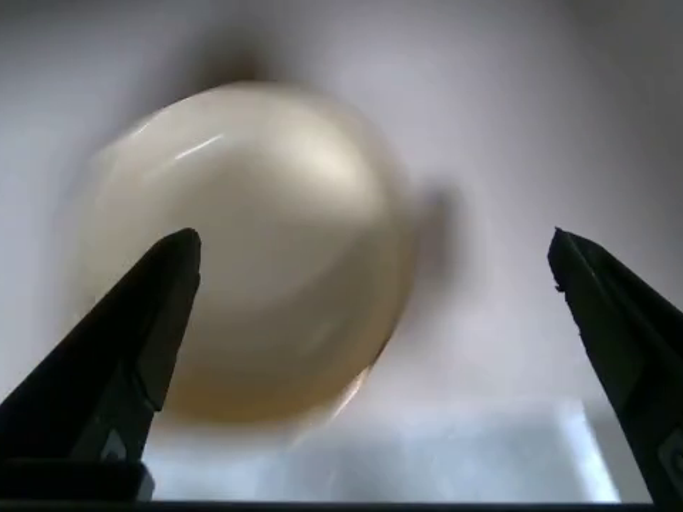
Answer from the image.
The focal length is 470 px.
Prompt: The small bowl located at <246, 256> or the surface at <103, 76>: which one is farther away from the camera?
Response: The surface at <103, 76>.

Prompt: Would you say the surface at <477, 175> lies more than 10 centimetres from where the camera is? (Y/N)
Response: Y.

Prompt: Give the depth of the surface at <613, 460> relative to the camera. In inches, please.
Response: 7.0 inches.

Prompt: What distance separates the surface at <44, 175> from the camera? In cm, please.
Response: 24.7 centimetres.

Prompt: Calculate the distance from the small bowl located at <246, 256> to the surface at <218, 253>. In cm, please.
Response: 1.3 centimetres.

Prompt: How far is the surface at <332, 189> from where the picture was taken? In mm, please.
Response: 210 millimetres.

